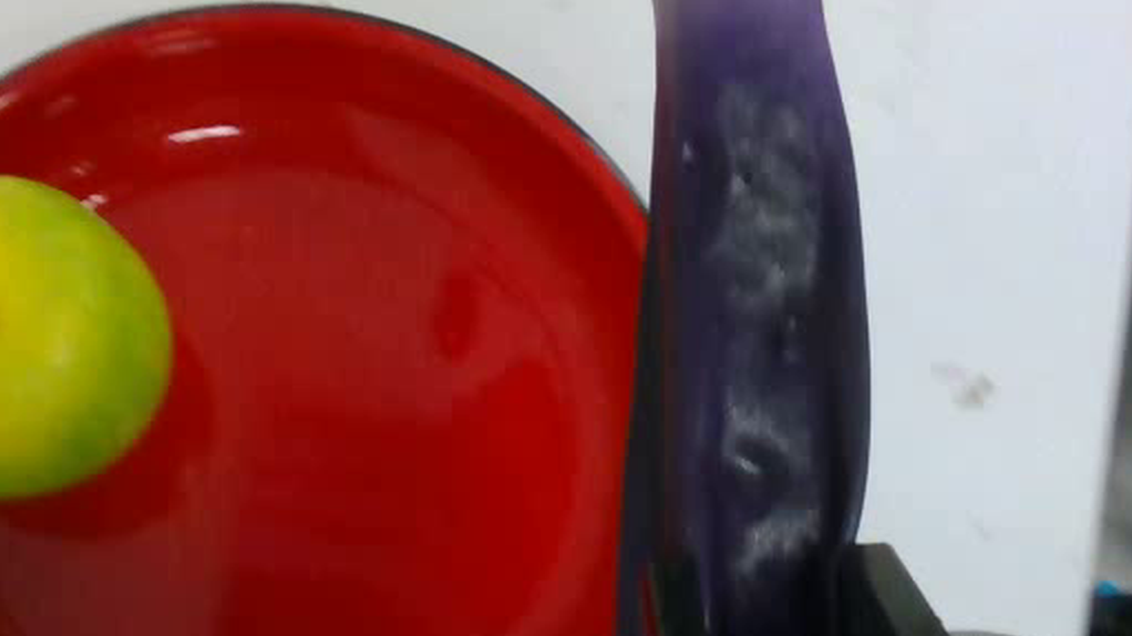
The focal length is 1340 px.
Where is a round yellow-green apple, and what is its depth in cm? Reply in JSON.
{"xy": [3, 340], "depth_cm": 32.3}
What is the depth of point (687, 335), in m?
0.197
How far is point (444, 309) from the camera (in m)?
0.404
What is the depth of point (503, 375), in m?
0.401
